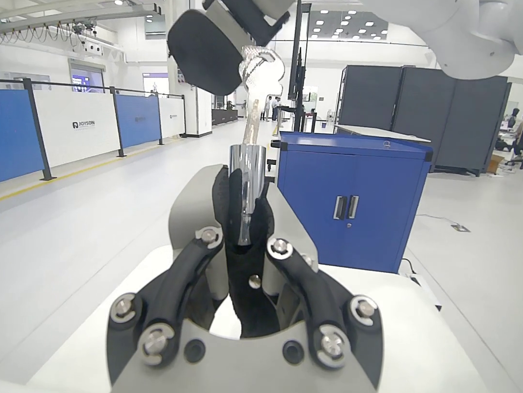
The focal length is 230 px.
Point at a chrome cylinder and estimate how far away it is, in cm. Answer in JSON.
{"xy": [247, 158], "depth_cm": 11.5}
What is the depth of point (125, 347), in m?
0.063
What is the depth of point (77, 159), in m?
3.203
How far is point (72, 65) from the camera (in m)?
5.224
